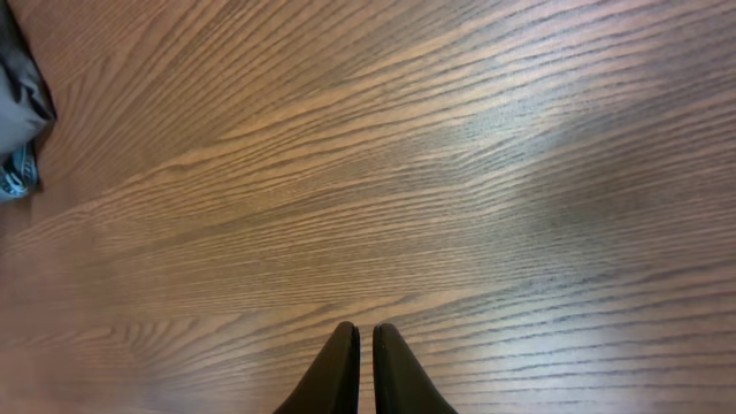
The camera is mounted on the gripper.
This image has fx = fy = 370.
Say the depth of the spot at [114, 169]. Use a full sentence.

Relative to the camera, the spot at [114, 169] sits at a depth of 40.7 cm.

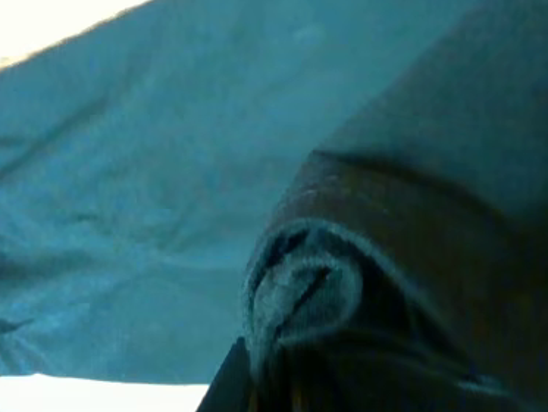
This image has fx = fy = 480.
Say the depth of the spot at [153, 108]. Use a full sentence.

Relative to the camera, the spot at [153, 108] sits at a depth of 23.5 cm.

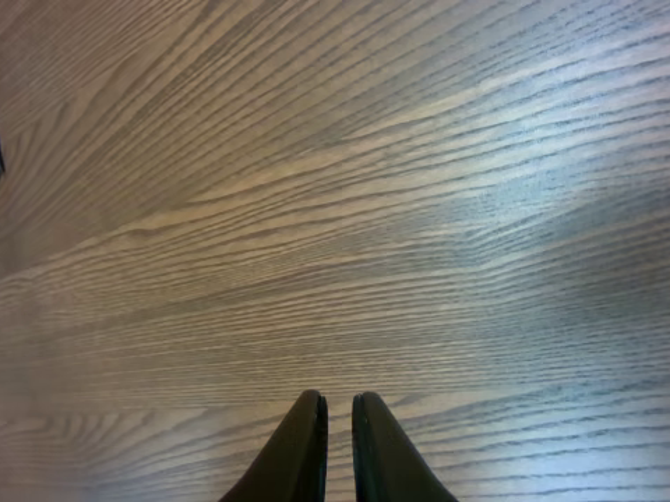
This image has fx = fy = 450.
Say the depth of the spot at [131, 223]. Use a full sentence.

Relative to the camera, the spot at [131, 223] sits at a depth of 37.8 cm.

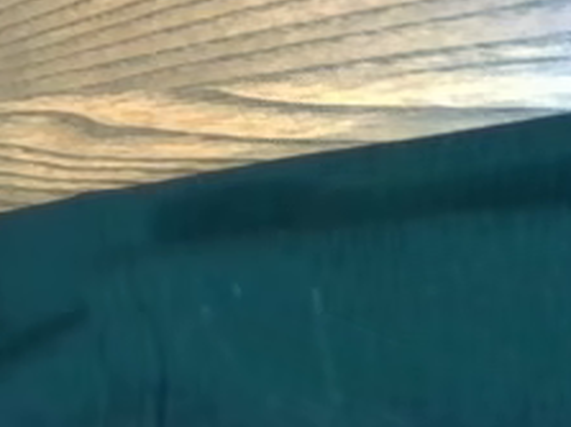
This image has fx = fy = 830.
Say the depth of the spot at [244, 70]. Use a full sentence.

Relative to the camera, the spot at [244, 70] sits at a depth of 27.3 cm.

